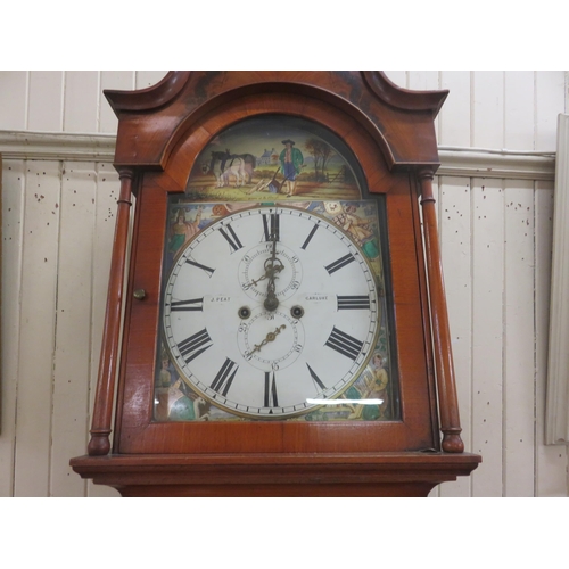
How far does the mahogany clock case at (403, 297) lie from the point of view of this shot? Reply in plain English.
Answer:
The depth of the mahogany clock case at (403, 297) is 5.2 feet.
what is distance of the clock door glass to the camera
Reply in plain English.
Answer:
The clock door glass appears at a camera distance of 5.3 feet.
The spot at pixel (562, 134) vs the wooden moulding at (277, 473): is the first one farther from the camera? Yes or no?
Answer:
yes
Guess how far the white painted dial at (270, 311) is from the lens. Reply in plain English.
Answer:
The camera's distance to the white painted dial at (270, 311) comes out to 5.3 feet.
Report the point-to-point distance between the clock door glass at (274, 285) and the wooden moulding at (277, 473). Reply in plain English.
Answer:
From the clock door glass at (274, 285) to the wooden moulding at (277, 473) it is 0.9 feet.
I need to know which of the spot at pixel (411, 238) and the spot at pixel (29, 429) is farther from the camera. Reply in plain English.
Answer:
Ranking the spot at pixel (411, 238) and the spot at pixel (29, 429) by depth, the farther comes out as the spot at pixel (29, 429).
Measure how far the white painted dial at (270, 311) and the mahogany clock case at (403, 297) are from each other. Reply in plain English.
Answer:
Going straight from the white painted dial at (270, 311) to the mahogany clock case at (403, 297) covers 0.6 feet.
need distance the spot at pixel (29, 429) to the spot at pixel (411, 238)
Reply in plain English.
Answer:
The distance of the spot at pixel (29, 429) from the spot at pixel (411, 238) is about 2.4 feet.
